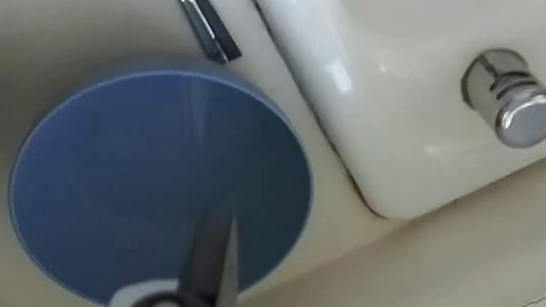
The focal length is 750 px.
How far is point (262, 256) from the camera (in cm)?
45.9
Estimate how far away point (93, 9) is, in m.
0.42
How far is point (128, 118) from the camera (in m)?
0.44
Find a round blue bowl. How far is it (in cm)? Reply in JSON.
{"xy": [168, 144], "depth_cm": 46.5}
